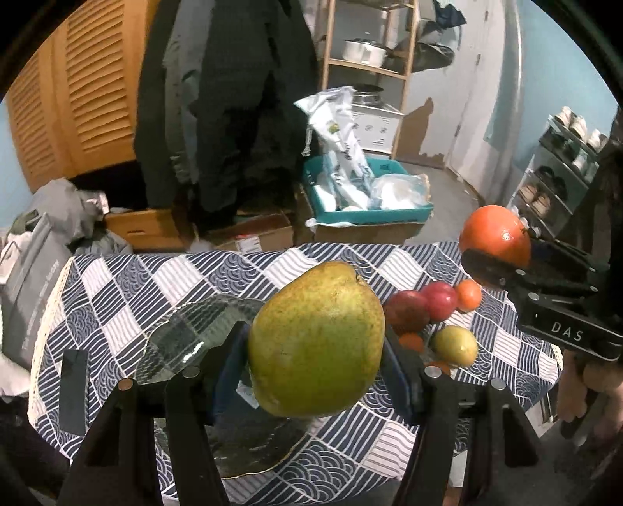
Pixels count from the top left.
Work out how far the point at [363, 173] is from the camera's viewpoint. In centimetres, please. Return JSON.
Answer:
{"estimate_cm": 60.2}
how far away is the point at [241, 341] from the camera in this shot
In centimetres, please. Return JSON.
Answer:
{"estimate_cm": 9.6}
Is the point at [268, 380] further back in the scene than the point at [369, 251]? Return JSON.
Answer:
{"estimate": false}
